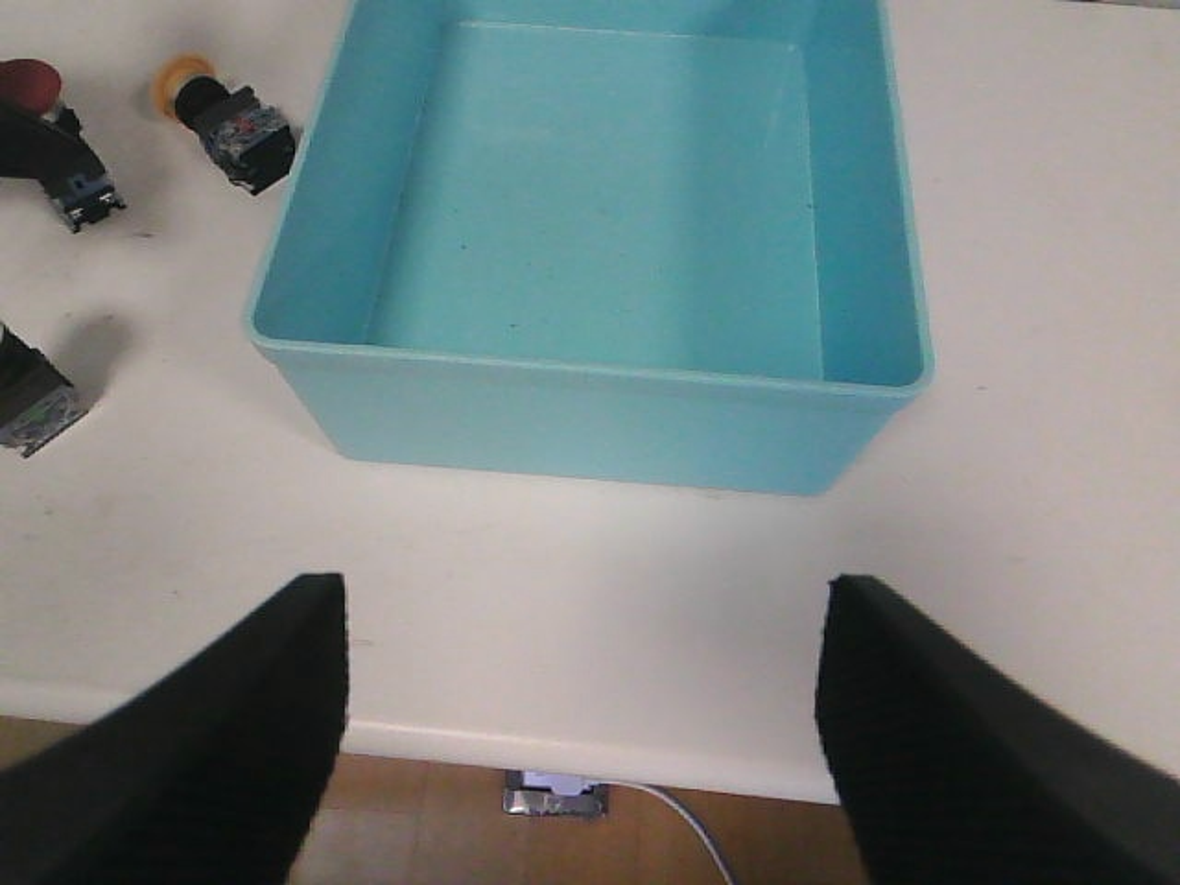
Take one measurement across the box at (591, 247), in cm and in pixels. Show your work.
Actual size ≈ 23.6 cm
Edge pixels: (273, 247), (913, 247)
Size in the image = 913 − 273 = 640 px
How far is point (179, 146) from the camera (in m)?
0.486
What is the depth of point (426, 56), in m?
0.508
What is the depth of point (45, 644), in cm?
36.2
